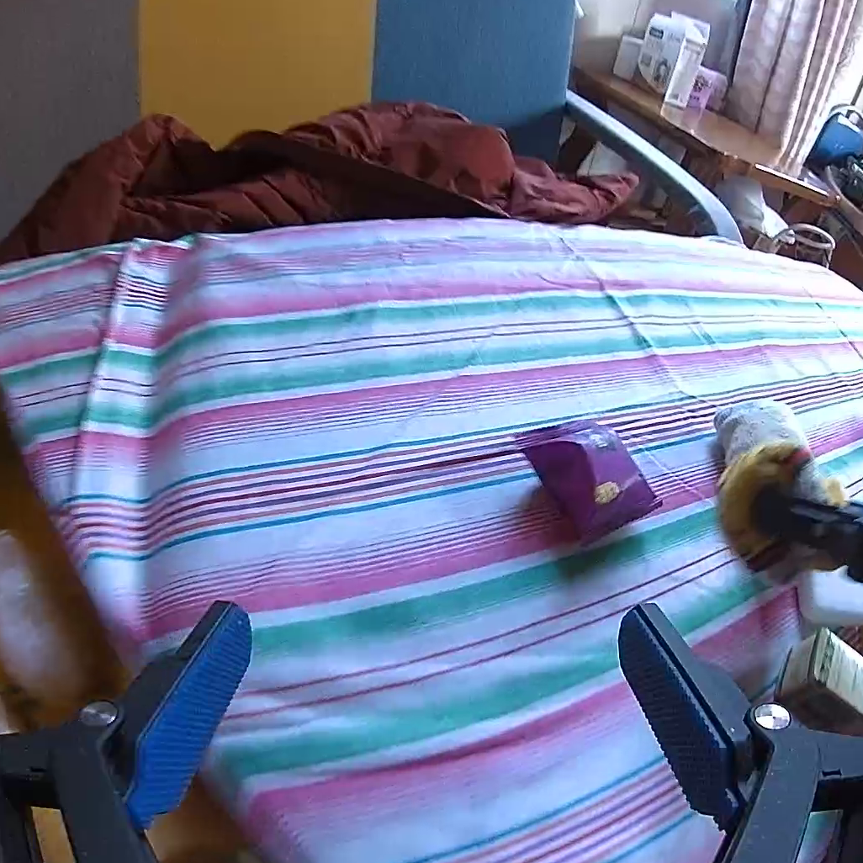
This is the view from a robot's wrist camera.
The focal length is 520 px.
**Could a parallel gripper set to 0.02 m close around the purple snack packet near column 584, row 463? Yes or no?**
no

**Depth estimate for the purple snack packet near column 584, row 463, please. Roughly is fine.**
23 cm

